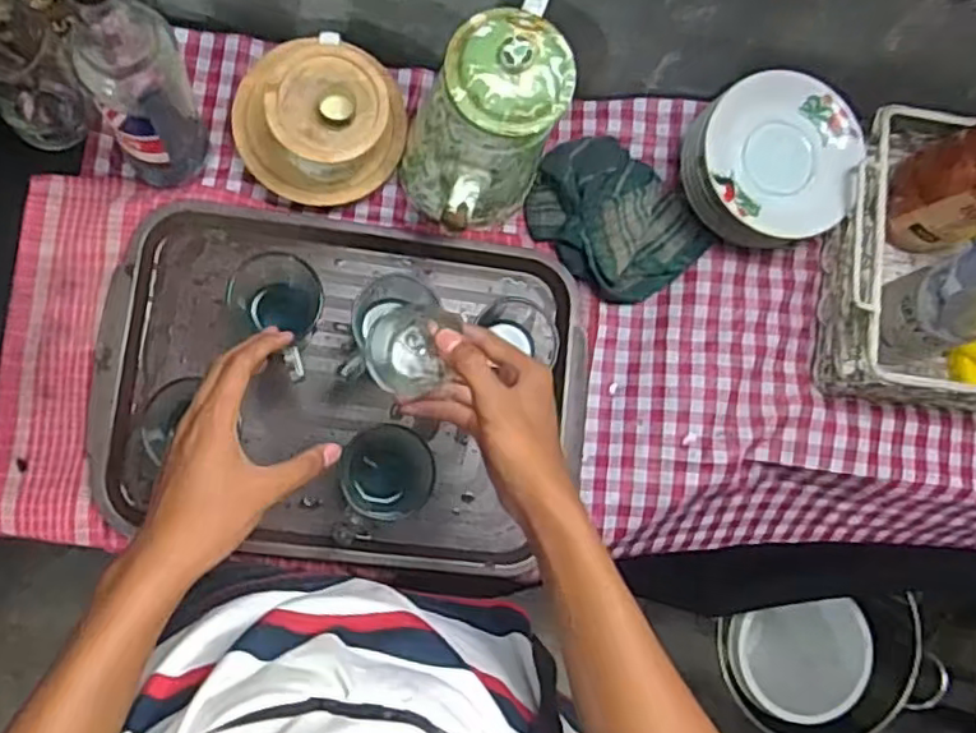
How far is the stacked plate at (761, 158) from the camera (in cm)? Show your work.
Edge pixels: (678, 155), (865, 154)
Actual size ≈ 17.2 cm
Size in the image = √((865 − 678)² + (155 − 154)²) = 187 px
Focal length ≈ 780 px
Depth = focal length × actual size / size in the image = 780 × 17.2 / 187 = 71.7 cm
